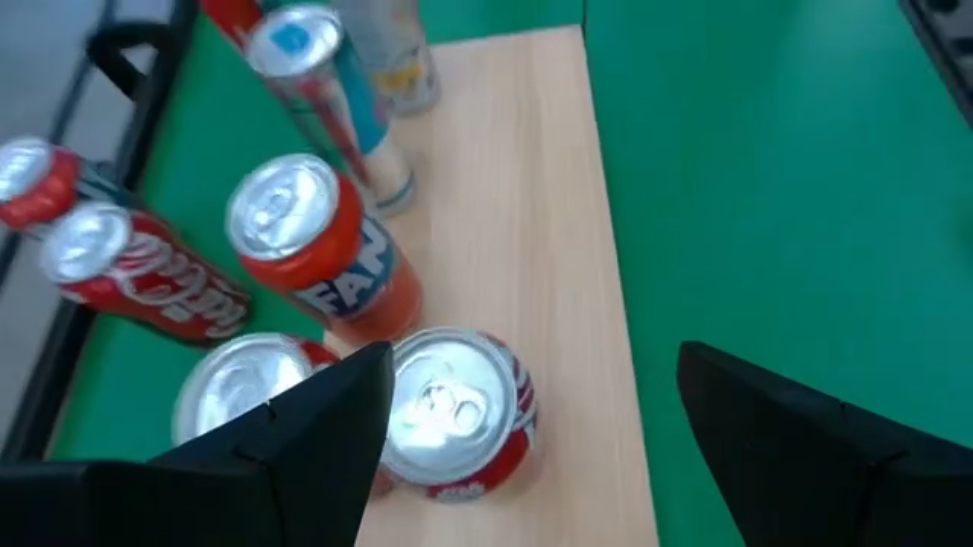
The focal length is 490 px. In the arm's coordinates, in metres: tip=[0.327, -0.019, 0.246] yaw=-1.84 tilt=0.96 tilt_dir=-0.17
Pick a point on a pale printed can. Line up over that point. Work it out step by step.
Pale printed can: at (461, 441)
Spot straight below the gripper: (558, 509)
Error right in the image ≈ -0.030 m
Error up in the image ≈ 0.003 m
Image right, in the arm's axes = (cos(yaw), sin(yaw)) = (cos(-1.84), sin(-1.84)) = (-0.266, -0.964)
Image up, in the arm's axes = (-sin(yaw), cos(yaw)) = (0.964, -0.266)
Move = error right × image right + error up × image up = -0.030 × (-0.266, -0.964) + 0.003 × (0.964, -0.266) = (0.011, 0.028) m
Target = tip + move = (0.327, -0.019) + (0.011, 0.028) = (0.338, 0.009) m
Distance to move = √(0.011² + 0.028²) = 0.030 m
Already lined up (within 0.02 m)? 0.030 ≥ 0.02, so no
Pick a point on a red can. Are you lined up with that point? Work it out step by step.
Red can: at (119, 265)
Spot straight below the gripper: (558, 509)
Error right in the image ≈ -0.245 m
Error up in the image ≈ 0.122 m
Image right, in the arm's axes = (cos(yaw), sin(yaw)) = (cos(-1.84), sin(-1.84)) = (-0.266, -0.964)
Image up, in the arm's axes = (-sin(yaw), cos(yaw)) = (0.964, -0.266)
Move = error right × image right + error up × image up = -0.245 × (-0.266, -0.964) + 0.122 × (0.964, -0.266) = (0.183, 0.204) m
Target = tip + move = (0.327, -0.019) + (0.183, 0.204) = (0.510, 0.185) m
Distance to move = √(0.183² + 0.204²) = 0.274 m
Lined up (within 0.02 m)? 0.274 ≥ 0.02, so no
